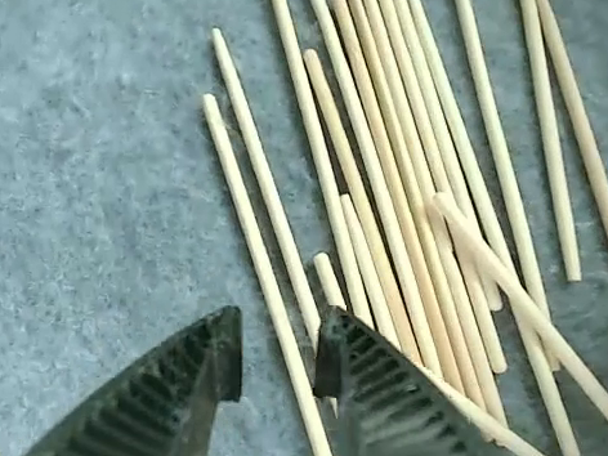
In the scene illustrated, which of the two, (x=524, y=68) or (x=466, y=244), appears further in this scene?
(x=524, y=68)

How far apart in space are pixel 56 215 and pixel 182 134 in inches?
2.23

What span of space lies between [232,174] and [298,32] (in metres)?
0.07

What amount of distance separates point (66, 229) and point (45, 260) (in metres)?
0.01

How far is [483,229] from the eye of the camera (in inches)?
8.69

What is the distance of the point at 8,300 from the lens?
0.21 m

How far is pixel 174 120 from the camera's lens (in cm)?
22.6

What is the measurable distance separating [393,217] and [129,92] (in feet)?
0.38

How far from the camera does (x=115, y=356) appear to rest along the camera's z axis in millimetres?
205

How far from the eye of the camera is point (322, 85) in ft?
0.75

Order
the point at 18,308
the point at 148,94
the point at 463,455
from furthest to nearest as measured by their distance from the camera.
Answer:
the point at 148,94
the point at 18,308
the point at 463,455

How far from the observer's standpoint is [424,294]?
21.2 cm

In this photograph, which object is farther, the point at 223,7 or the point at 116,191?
the point at 223,7

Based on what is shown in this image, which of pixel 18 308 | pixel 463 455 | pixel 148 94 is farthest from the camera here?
pixel 148 94

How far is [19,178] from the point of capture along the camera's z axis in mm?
218

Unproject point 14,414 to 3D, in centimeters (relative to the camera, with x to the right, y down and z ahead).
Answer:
(-9.9, 6.4, 19.8)

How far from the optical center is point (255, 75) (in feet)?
0.76

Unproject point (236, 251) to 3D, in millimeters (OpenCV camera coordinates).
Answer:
(-25, 9, 216)

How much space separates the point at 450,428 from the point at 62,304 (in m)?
0.16

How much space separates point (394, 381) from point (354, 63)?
0.16 m

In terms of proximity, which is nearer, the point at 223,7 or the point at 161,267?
the point at 161,267

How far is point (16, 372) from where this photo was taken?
20.1 centimetres

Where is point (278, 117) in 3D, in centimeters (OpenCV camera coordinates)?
(-1.0, -4.4, 22.9)
